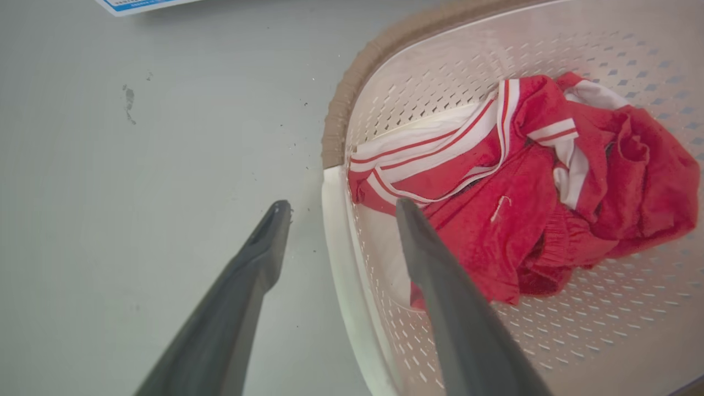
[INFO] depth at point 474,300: 62 mm
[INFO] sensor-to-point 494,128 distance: 247 mm
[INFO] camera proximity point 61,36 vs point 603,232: point 603,232
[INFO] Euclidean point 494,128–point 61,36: 477 mm
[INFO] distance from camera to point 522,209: 231 mm
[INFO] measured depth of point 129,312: 266 mm
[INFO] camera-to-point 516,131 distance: 240 mm
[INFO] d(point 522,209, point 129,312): 391 mm
